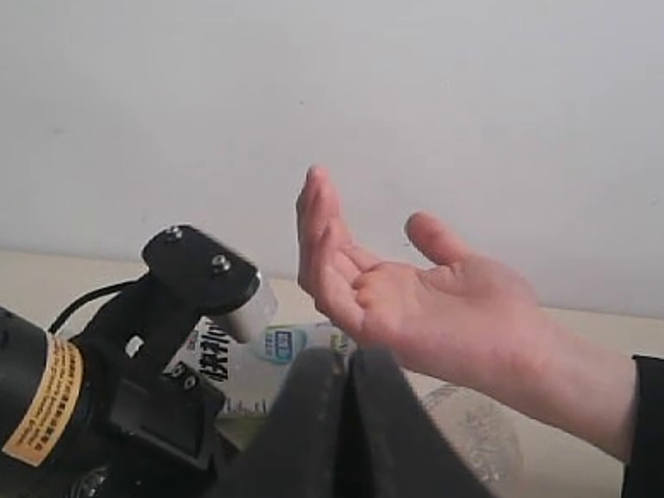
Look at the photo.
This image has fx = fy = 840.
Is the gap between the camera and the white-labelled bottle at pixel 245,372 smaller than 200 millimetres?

no

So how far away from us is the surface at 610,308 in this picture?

698 millimetres

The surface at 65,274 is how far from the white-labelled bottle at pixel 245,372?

315 millimetres

